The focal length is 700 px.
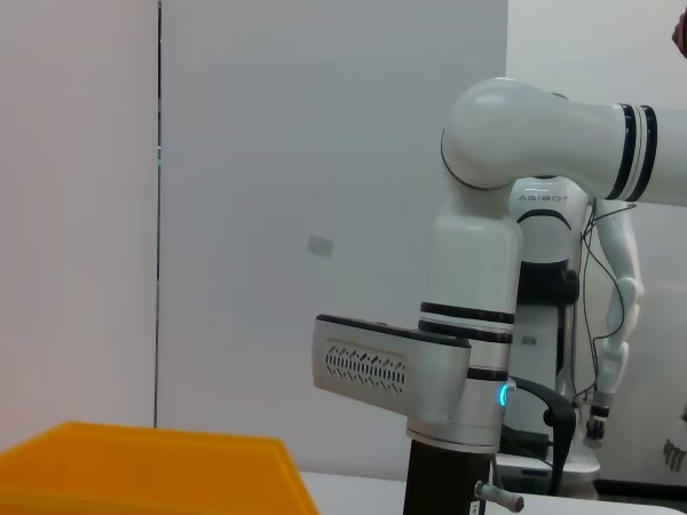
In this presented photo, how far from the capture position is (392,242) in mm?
811

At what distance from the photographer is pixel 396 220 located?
80.9 centimetres

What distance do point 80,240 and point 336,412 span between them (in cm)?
34.9

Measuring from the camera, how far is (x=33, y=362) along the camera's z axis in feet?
2.086

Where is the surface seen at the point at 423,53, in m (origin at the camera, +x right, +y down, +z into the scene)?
(0.090, -0.231, 0.794)

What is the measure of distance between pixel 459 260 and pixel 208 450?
9.55 inches

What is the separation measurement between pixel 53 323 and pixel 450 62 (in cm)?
50.3

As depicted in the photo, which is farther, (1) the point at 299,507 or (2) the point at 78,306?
(2) the point at 78,306

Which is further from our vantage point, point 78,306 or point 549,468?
point 549,468

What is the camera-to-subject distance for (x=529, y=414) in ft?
8.497

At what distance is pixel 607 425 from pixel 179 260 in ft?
8.098

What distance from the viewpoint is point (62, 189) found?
665 millimetres

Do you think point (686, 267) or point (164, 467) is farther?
point (686, 267)

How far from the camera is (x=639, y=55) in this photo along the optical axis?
2677 mm

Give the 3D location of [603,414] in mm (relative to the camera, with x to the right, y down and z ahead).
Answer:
(879, 533, 2397)

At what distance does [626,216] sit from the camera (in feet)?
7.496

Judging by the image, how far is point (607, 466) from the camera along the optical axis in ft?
9.414
